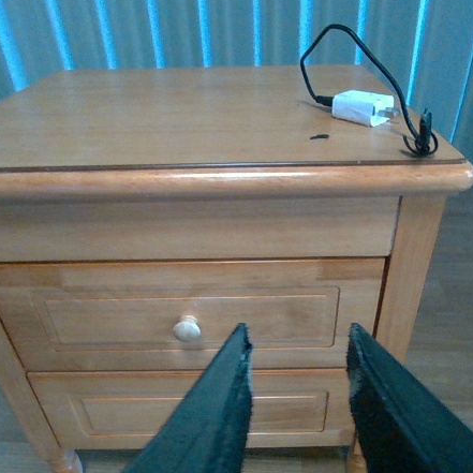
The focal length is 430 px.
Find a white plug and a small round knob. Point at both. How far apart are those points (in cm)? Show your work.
White plug: pixel (364, 107), depth ≈ 39.9 cm
Small round knob: pixel (188, 328), depth ≈ 40.2 cm
Difference in the image plane ≈ 26.5 cm
Depth difference = 40.2 - 39.9 = 0.3 cm
Distance = sqrt(difference in the image plane^2 + depth difference^2) = sqrt(26.5^2 + 0.3^2) = 26.5 cm
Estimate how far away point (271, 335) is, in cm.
43.2
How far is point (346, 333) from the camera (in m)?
0.431
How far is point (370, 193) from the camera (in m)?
0.334
